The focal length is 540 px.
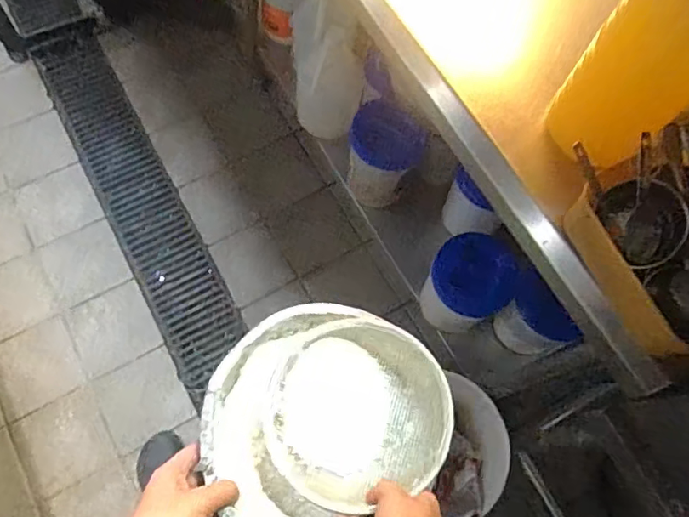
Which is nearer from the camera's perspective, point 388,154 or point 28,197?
point 388,154

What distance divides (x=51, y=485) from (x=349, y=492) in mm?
1065

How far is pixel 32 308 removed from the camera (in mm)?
1461

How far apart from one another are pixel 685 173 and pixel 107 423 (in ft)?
4.39

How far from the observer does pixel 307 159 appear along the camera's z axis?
1.57m

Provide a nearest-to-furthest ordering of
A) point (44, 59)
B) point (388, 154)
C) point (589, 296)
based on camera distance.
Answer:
1. point (589, 296)
2. point (388, 154)
3. point (44, 59)

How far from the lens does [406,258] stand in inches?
53.46

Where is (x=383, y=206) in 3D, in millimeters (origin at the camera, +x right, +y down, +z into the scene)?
(96, -129, 1336)

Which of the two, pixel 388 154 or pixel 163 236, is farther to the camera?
pixel 163 236

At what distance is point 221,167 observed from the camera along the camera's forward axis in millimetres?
1618

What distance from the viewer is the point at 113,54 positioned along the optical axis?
1.77 m

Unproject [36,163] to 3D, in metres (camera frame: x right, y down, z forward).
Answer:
(-0.929, -0.286, 1.628)

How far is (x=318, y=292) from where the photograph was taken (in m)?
1.50

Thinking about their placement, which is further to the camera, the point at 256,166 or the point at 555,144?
the point at 256,166

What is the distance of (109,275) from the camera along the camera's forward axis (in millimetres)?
1501

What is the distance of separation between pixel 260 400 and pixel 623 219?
0.42 m

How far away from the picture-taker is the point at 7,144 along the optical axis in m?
1.64

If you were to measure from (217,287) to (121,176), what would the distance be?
0.47 meters

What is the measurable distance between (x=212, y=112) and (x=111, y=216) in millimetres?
437

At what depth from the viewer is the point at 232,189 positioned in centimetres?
159.3

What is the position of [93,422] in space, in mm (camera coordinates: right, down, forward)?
(-629, 411, 1357)

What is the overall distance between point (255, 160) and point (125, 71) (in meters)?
0.56

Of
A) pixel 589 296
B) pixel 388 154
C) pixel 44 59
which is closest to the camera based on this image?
pixel 589 296
